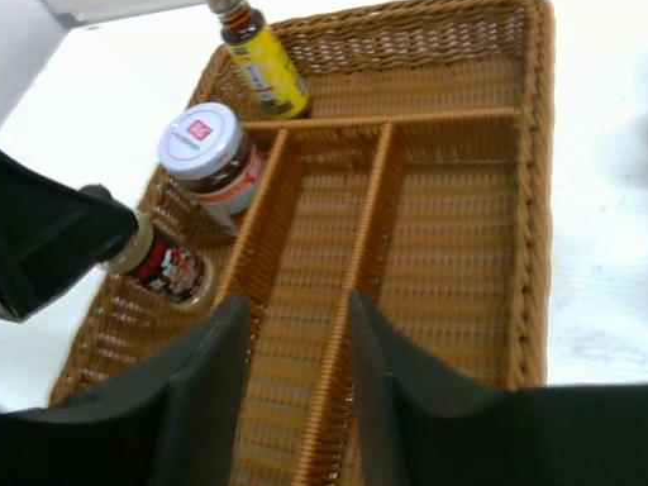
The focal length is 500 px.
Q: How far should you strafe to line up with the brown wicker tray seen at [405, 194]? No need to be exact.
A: Right 8 cm
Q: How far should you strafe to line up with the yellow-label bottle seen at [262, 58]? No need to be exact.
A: Left 3 cm
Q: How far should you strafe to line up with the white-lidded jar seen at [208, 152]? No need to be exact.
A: Left 6 cm
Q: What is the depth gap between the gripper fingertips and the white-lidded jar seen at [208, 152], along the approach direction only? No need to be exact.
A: 18 cm
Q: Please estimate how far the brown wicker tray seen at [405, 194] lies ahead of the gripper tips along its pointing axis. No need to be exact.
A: 18 cm
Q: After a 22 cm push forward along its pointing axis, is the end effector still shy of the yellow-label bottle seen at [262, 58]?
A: Yes
